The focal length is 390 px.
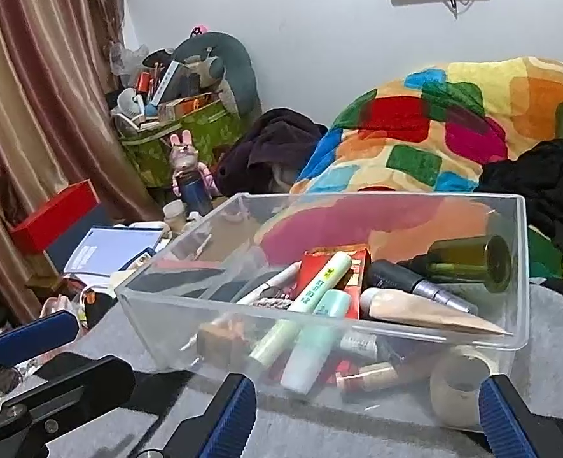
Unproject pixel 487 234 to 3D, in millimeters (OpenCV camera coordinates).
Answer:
(152, 1, 265)

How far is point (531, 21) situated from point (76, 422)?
1755mm

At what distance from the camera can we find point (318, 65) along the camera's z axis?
1.750m

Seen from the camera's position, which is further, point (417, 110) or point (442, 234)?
point (417, 110)

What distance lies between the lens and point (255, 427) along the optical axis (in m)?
0.215

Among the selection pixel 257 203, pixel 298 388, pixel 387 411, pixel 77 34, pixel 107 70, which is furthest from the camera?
pixel 107 70

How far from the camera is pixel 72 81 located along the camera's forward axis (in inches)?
65.50

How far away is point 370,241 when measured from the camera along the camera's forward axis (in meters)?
0.321

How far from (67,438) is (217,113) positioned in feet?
5.704

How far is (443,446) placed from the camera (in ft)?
0.546

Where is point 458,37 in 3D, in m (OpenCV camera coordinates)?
(0.683, -0.829, 1.390)

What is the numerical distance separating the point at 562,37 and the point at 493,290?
1568 mm

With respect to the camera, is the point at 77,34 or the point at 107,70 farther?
the point at 107,70

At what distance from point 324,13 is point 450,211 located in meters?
1.643

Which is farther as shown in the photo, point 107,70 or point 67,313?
point 107,70

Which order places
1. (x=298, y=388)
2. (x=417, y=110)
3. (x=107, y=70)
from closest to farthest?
(x=298, y=388) → (x=417, y=110) → (x=107, y=70)

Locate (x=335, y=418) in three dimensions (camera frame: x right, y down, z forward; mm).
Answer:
(28, 108, 205)

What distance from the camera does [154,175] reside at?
1.973 m

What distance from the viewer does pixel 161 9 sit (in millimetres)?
1930

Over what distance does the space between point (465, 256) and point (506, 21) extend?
153.0cm

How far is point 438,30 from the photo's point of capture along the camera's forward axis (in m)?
1.415

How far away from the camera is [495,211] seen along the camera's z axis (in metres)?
0.256

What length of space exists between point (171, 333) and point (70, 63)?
1.964 meters
